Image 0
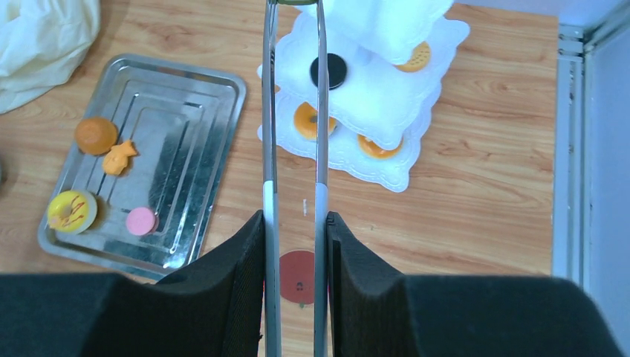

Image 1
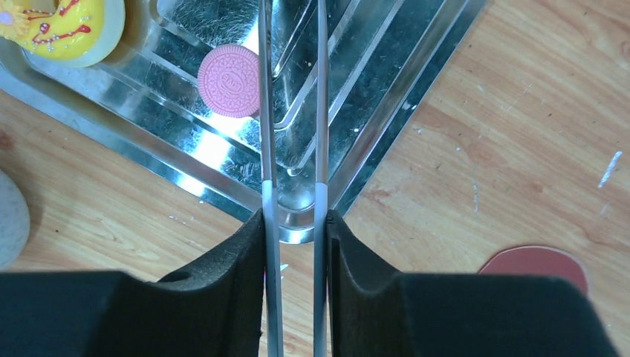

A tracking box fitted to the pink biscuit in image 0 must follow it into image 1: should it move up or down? up
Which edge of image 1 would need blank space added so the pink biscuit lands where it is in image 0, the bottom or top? top
